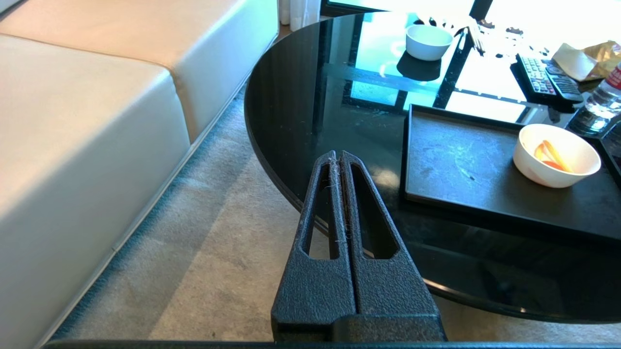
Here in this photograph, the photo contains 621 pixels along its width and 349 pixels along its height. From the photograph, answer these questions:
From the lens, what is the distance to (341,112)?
0.64 meters

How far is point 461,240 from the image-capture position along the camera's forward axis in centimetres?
45.0

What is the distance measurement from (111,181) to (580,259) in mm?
833

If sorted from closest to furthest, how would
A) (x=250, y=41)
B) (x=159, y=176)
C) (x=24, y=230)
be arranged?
(x=24, y=230)
(x=159, y=176)
(x=250, y=41)

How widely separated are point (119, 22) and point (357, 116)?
2.586 feet

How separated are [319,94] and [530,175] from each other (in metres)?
0.41

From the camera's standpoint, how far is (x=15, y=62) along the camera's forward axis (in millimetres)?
752

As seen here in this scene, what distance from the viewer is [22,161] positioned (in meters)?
0.54

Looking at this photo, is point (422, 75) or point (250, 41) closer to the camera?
point (422, 75)

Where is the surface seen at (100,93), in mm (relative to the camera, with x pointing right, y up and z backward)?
(-452, 190, -683)

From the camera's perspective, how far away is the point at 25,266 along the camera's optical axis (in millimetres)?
521

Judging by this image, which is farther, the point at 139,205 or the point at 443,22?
the point at 443,22

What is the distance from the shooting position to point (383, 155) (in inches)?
22.03

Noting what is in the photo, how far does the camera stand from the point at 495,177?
0.53 meters

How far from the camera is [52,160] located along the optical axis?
0.54m

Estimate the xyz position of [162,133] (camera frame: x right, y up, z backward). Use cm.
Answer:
(-38.0, 12.3, -81.6)

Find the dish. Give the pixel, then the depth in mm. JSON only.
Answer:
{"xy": [557, 155], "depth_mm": 556}

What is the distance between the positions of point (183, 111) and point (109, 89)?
0.730 feet
